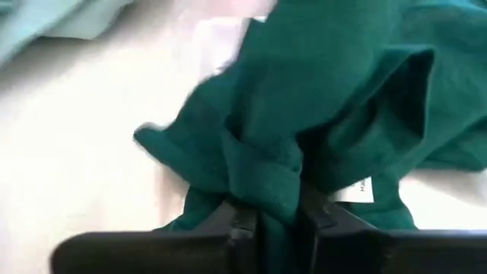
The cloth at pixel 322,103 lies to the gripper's right.
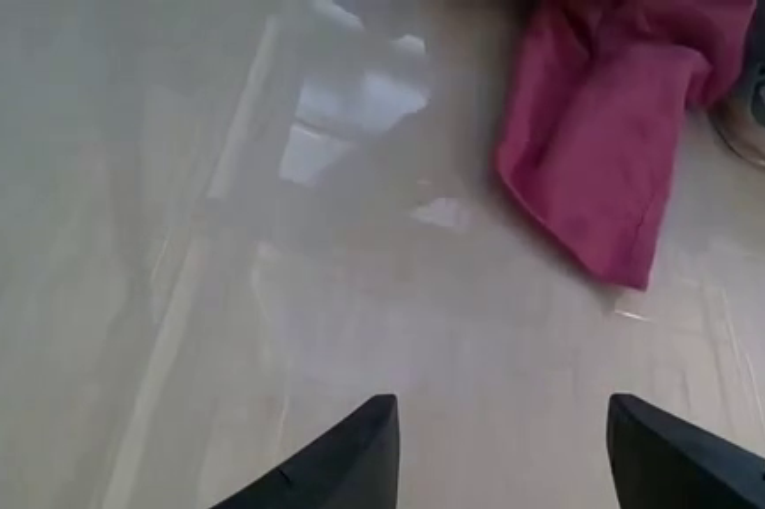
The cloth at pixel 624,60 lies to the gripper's right.
